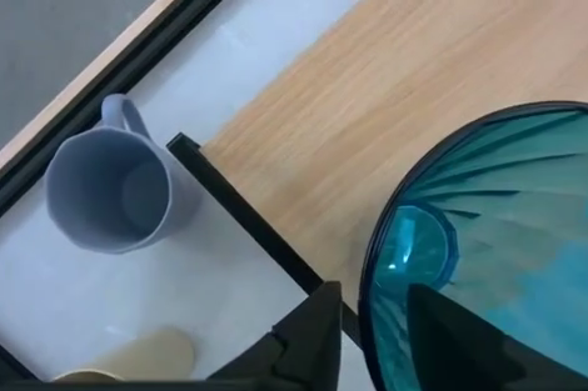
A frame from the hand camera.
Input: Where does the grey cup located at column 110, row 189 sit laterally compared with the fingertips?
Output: left 0.214 metres
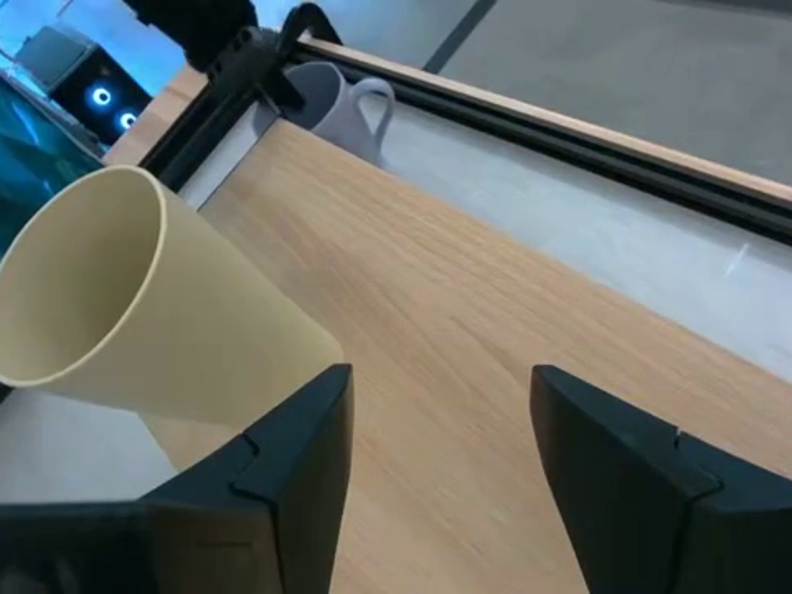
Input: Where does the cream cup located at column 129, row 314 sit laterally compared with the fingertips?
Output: left 0.086 metres
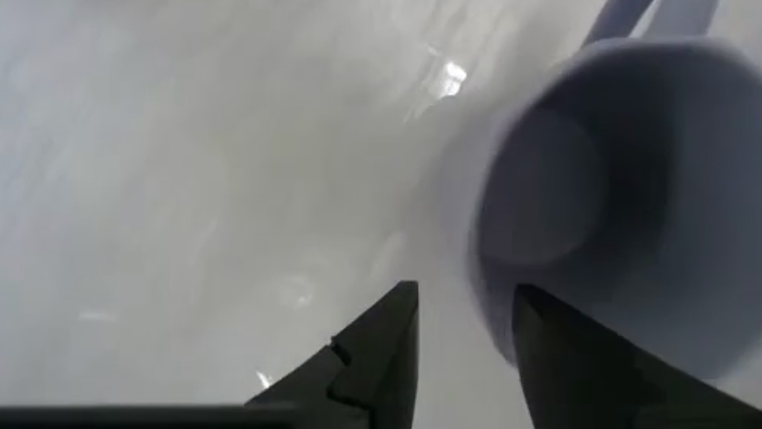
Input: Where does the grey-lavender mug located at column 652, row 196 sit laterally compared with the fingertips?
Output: right 0.078 metres
